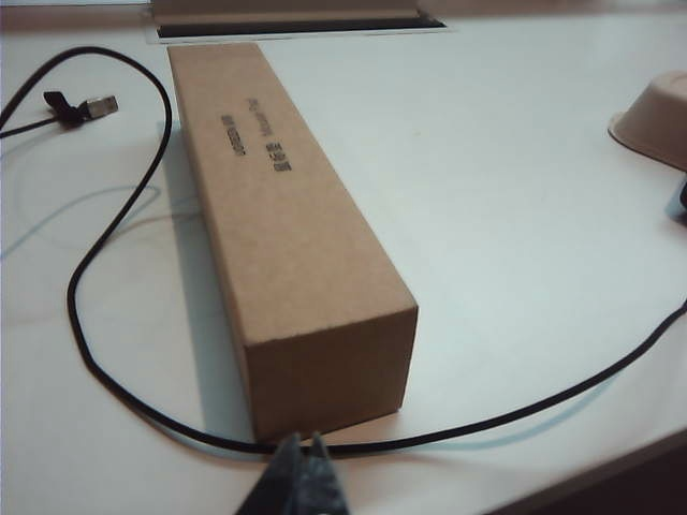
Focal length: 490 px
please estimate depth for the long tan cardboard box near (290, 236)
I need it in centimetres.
20.5 centimetres
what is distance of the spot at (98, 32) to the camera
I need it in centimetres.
55.9 centimetres
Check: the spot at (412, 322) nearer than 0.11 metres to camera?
Nope
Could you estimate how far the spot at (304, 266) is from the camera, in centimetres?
19.2 centimetres
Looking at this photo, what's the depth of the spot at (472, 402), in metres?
0.229 metres
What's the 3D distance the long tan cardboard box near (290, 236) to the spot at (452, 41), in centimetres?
53.3 centimetres
